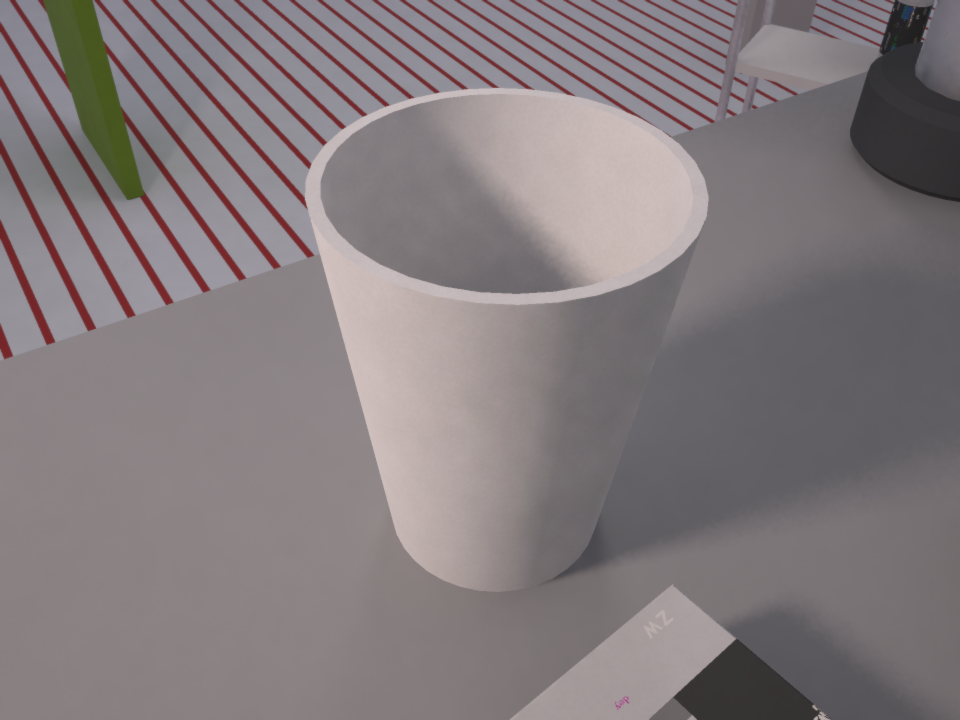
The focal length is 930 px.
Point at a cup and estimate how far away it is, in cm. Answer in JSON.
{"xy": [502, 372], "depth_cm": 17.3}
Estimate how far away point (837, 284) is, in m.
0.336
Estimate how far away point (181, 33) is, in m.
2.118
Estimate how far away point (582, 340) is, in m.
0.170
